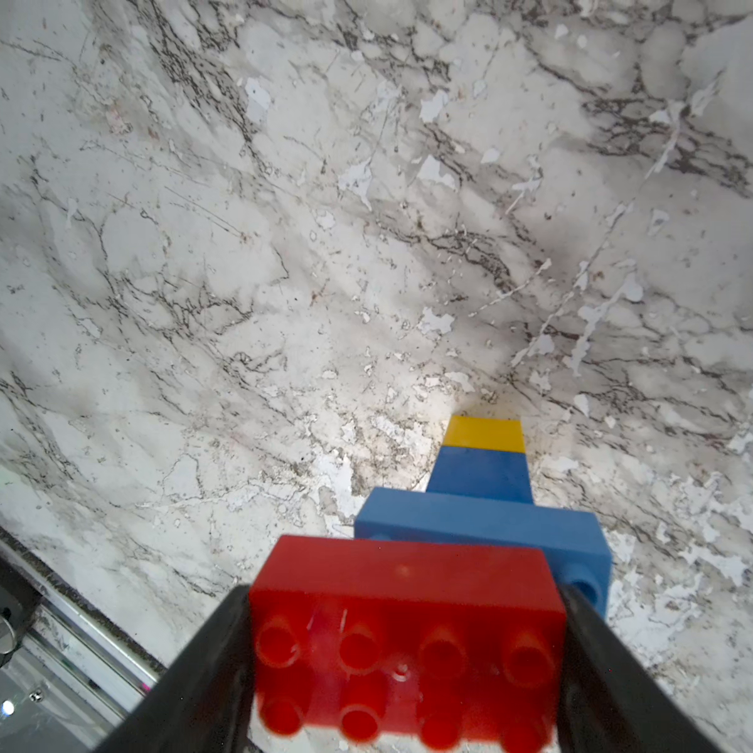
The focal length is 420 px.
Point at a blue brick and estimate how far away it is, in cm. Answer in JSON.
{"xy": [487, 474], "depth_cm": 15.2}
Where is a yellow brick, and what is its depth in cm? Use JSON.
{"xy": [471, 432], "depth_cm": 18.1}
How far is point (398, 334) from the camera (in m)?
0.198
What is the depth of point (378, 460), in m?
0.211
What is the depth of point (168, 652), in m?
0.270
